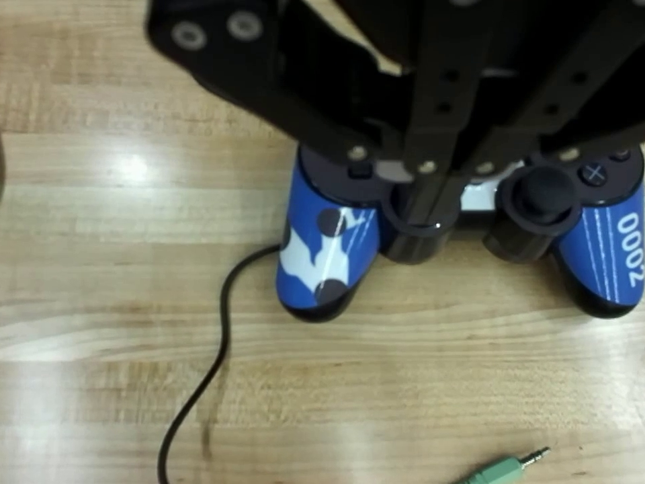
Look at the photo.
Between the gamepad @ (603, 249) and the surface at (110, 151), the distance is 20.0 centimeters.
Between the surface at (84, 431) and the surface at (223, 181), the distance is 11.0 centimeters.
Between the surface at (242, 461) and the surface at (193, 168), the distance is 12.0 centimeters.
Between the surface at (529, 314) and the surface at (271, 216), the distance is 11.4 centimeters.
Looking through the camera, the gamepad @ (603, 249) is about 17.7 centimeters away.
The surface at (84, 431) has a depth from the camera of 18.2 centimeters.
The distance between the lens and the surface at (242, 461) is 18.1 centimeters.
